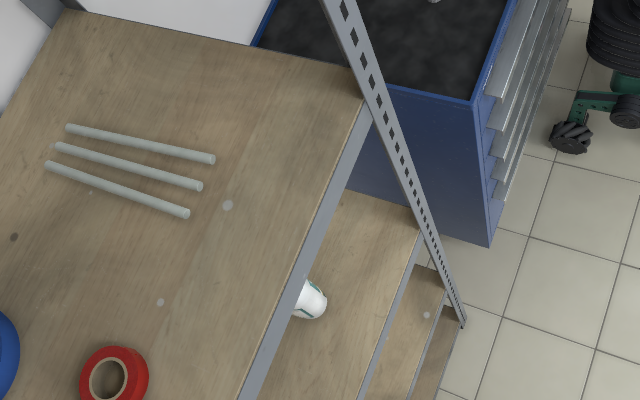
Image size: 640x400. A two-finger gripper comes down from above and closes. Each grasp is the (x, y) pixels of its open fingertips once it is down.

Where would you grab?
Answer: [[109, 200], [119, 177]]

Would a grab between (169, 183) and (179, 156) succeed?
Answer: No

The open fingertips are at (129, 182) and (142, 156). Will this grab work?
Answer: Yes

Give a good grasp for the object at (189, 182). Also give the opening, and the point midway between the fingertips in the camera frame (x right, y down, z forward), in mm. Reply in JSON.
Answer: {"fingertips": [[116, 177], [128, 154]], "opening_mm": 28, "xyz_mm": [-217, -38, 672]}

